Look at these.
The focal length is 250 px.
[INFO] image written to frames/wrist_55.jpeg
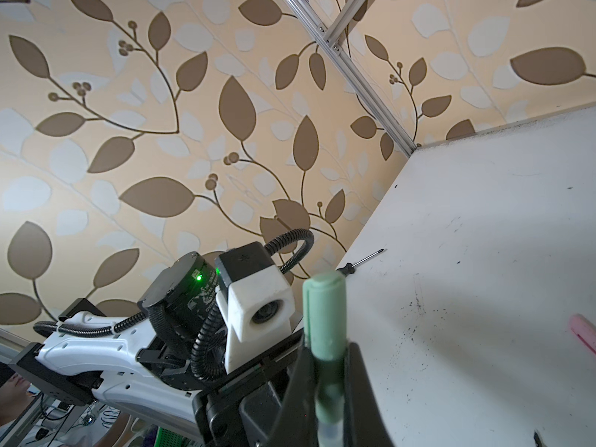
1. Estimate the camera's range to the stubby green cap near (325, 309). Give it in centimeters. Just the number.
8.2
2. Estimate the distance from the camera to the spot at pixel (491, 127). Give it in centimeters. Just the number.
57.2
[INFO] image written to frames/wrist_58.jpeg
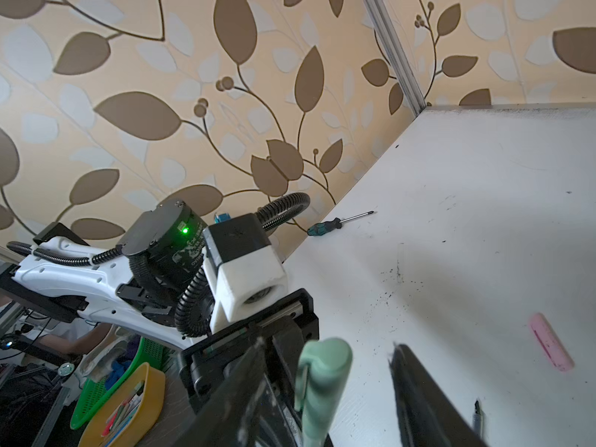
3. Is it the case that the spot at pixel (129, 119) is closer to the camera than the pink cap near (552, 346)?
No
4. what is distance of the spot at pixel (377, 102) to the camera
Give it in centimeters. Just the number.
75.7
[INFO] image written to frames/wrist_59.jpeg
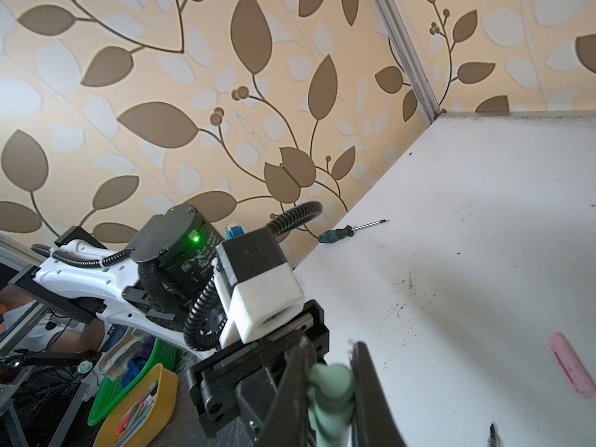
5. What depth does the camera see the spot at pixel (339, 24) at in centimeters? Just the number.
63.7
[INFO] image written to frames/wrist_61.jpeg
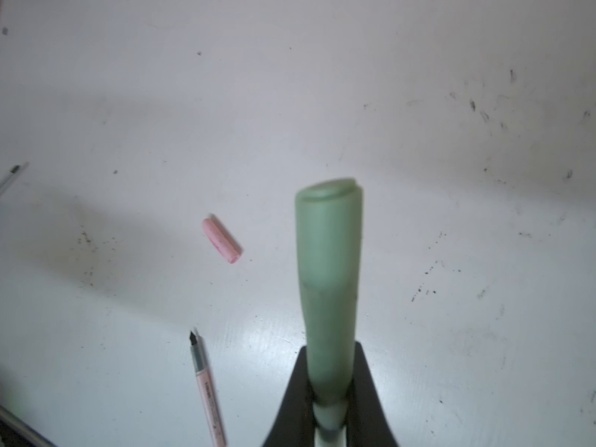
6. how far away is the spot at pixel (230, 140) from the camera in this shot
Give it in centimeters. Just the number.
30.2
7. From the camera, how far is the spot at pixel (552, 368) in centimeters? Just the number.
17.6
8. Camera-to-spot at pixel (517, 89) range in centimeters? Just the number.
19.0
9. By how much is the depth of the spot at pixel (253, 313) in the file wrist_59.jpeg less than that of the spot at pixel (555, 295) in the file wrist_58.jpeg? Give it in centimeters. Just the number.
16.0
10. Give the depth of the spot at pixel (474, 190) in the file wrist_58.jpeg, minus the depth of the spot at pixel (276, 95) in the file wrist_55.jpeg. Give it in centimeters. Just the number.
-28.1
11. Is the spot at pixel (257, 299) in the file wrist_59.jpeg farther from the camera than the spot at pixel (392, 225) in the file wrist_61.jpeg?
No
